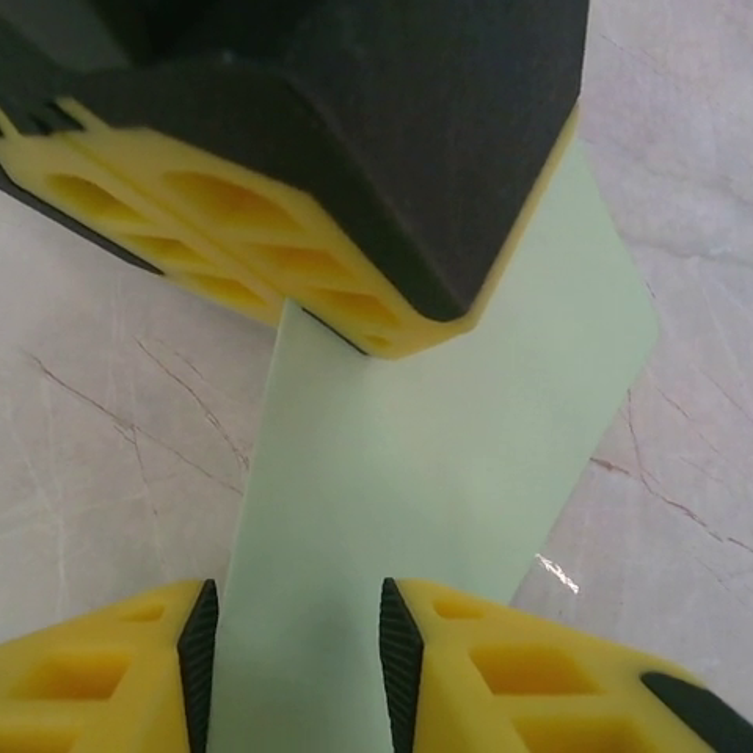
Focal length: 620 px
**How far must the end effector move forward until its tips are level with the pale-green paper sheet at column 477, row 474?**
5.4 centimeters from the fingertips.

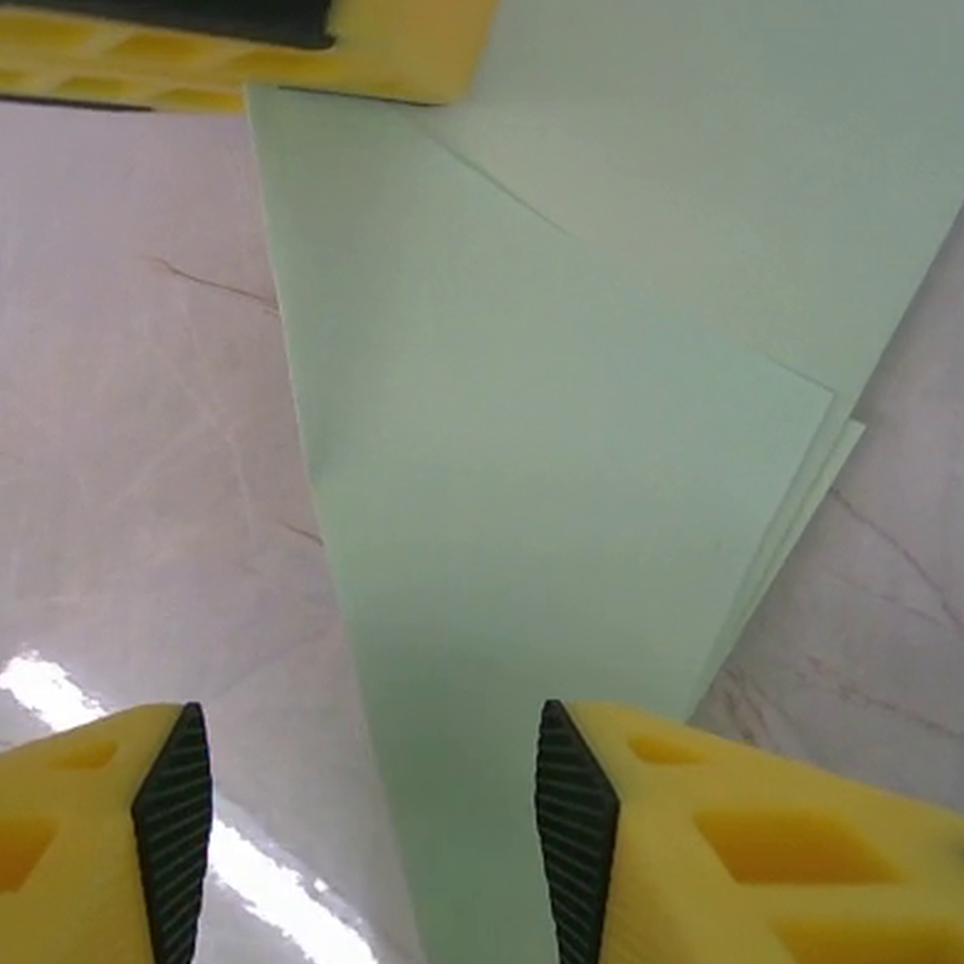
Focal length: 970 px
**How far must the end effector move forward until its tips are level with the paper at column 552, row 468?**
4.7 centimeters from the fingertips.

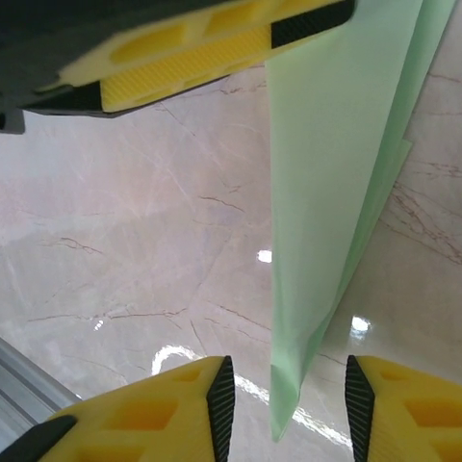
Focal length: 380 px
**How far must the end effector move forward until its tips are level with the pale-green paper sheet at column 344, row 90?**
3.4 centimeters from the fingertips.

